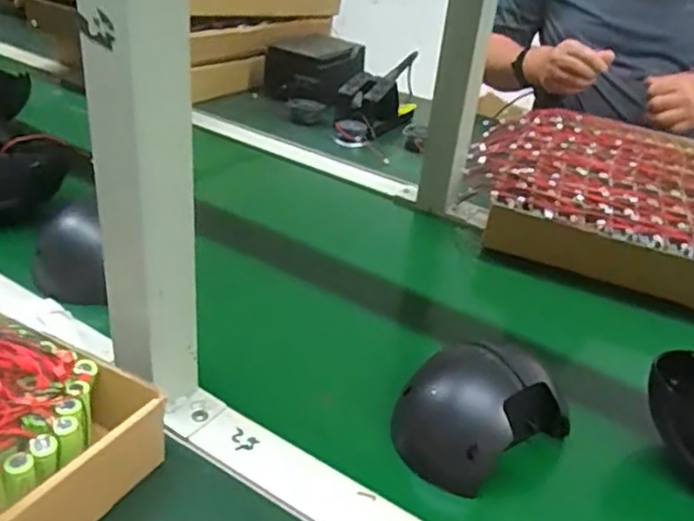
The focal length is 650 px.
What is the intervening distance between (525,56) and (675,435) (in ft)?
2.87

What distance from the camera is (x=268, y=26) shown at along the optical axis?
1.14 meters

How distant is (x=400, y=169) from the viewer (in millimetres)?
944

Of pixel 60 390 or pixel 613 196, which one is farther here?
pixel 613 196

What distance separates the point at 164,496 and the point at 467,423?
19.7cm

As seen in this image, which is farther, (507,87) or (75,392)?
(507,87)

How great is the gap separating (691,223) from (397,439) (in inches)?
17.69

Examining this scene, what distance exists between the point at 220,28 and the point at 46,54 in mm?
391

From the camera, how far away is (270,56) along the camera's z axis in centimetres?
111.6

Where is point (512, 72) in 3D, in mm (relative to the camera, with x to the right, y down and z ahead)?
(319, -362, 1246)

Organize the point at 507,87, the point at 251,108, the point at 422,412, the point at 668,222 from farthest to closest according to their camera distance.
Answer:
the point at 507,87
the point at 251,108
the point at 668,222
the point at 422,412

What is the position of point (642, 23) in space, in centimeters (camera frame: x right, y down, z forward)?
(52.2, -41.8, 113.4)

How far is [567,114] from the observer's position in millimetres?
984

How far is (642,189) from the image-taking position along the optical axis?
0.78 metres

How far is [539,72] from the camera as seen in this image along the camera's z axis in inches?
42.62

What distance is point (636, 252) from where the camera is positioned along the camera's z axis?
2.170ft

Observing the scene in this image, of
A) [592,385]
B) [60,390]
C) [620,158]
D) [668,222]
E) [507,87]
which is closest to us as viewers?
[60,390]

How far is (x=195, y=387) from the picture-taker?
0.48 m

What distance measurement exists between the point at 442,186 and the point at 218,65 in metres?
0.51

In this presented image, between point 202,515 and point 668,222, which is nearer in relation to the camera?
point 202,515

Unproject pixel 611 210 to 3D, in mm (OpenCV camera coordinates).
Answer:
(290, -55, 706)

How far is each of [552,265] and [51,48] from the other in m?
0.99

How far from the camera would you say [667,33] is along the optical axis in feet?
3.69
